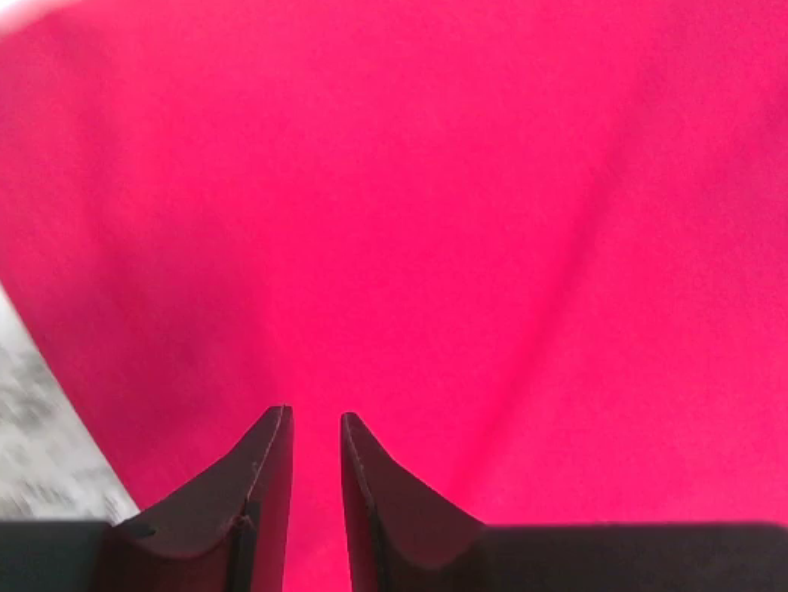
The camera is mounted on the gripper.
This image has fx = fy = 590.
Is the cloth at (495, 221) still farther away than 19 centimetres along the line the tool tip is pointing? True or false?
False.
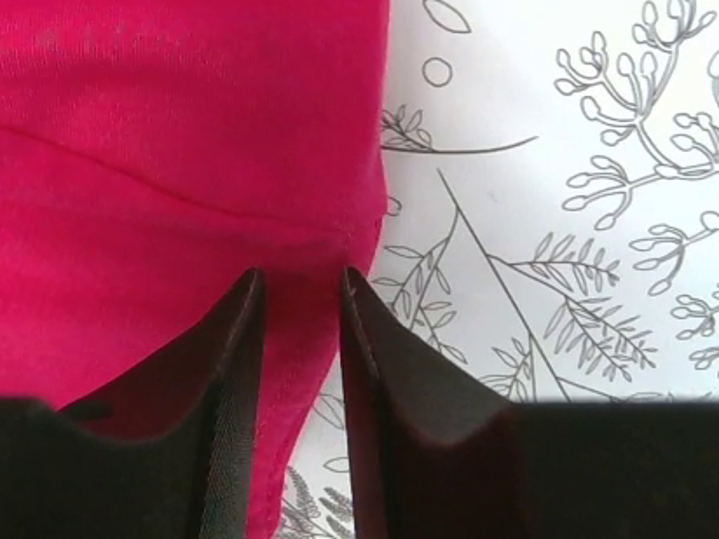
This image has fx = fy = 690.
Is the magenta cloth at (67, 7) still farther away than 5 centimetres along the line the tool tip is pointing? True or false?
False.
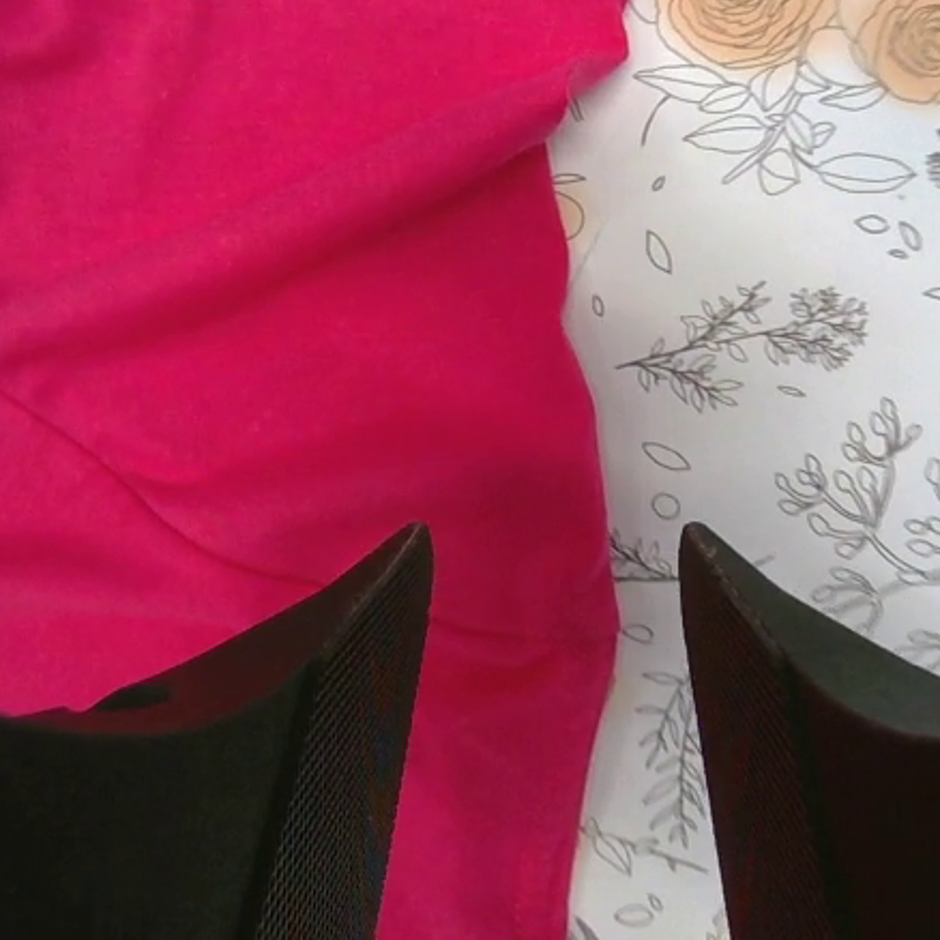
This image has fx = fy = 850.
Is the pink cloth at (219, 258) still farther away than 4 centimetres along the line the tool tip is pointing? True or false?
True.
